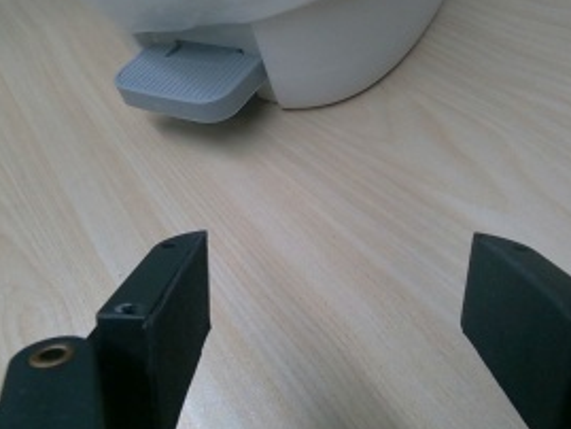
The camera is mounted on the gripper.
nearer the camera, the spot at (35, 253) or the spot at (122, 415): spot at (122, 415)
camera depth of the spot at (516, 340) (centimeters): 7.9
viewer distance to the spot at (249, 328) (centimeters): 15.6
3D distance between the spot at (35, 253) and the spot at (122, 415) (centimeters): 15.3
farther from viewpoint the spot at (62, 94) vs the spot at (41, 166): spot at (62, 94)
